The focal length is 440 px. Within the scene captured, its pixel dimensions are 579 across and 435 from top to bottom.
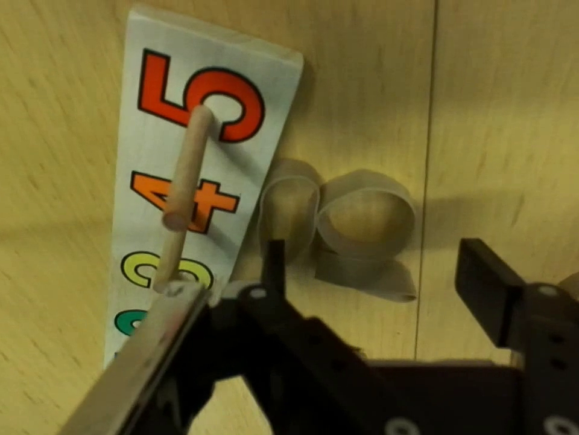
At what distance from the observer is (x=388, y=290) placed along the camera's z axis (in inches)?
8.00

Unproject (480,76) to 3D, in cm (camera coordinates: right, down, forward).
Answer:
(6.4, -4.7, 14.7)

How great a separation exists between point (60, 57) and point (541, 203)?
19.0cm

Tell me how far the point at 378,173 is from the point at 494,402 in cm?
10.6

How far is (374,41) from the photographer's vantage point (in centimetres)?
14.1

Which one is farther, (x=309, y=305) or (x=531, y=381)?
(x=309, y=305)

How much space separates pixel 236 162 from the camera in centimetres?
16.0

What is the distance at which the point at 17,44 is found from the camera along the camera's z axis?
145 millimetres

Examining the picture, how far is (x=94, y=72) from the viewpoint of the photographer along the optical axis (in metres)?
0.15

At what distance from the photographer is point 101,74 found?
15.1 cm

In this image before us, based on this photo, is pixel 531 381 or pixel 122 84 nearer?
pixel 531 381

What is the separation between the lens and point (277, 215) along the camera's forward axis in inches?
7.50

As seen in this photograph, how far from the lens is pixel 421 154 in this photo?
169mm

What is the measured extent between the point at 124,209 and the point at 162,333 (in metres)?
0.09

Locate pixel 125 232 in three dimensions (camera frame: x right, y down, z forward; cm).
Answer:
(-6.8, 0.6, 18.5)

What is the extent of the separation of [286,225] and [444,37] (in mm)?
96

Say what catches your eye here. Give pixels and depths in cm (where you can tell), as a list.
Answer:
- white board (166,145): 15.6 cm
- blurred pale strip (136,369): 9.1 cm
- folded band (365,277)

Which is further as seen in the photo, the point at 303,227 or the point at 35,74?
the point at 303,227
